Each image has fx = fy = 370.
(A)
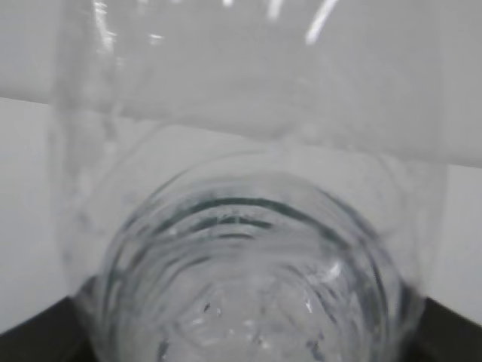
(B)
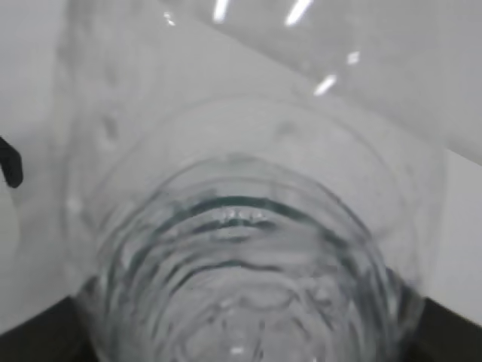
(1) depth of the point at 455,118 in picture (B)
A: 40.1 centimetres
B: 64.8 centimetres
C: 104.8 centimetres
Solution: A
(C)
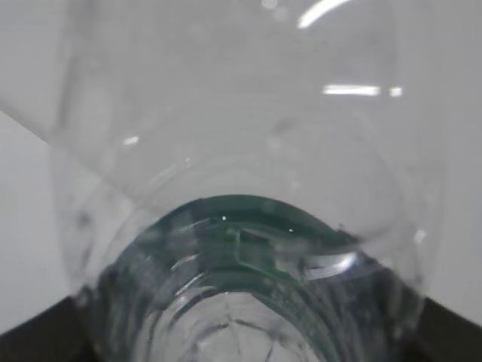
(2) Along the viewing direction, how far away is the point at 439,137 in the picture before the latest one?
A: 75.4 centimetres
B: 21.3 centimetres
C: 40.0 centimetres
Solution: C
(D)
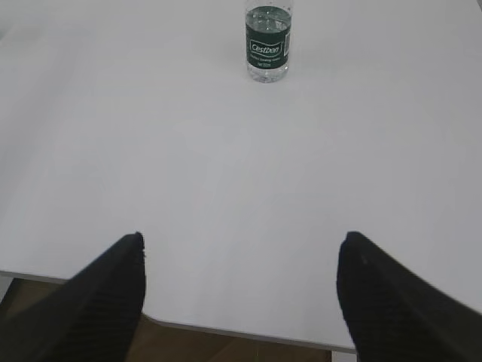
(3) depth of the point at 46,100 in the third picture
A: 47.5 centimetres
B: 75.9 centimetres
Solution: A
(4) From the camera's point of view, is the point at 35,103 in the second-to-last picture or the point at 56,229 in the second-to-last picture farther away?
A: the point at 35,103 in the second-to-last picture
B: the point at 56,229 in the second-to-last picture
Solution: A
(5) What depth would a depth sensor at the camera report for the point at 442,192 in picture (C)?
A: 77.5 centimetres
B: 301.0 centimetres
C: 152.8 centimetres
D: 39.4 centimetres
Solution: D
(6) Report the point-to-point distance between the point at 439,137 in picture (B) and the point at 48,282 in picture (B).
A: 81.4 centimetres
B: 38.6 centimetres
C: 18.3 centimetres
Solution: B
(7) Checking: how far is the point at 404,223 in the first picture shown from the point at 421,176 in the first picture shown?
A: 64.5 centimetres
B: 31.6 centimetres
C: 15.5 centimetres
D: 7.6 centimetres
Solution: D
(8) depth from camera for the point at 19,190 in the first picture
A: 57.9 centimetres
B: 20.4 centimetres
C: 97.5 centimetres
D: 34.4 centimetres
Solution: D
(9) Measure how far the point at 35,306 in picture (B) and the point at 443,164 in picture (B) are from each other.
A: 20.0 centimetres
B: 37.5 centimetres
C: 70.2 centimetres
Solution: B
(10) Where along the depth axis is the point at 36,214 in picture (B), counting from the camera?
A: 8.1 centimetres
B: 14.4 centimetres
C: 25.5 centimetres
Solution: C
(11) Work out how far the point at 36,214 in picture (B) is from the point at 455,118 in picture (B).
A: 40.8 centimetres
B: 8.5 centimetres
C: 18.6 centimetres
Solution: A
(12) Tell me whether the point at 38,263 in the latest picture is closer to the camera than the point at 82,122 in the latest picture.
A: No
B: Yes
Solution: B
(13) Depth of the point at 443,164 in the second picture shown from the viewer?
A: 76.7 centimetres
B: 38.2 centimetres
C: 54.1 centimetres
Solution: B
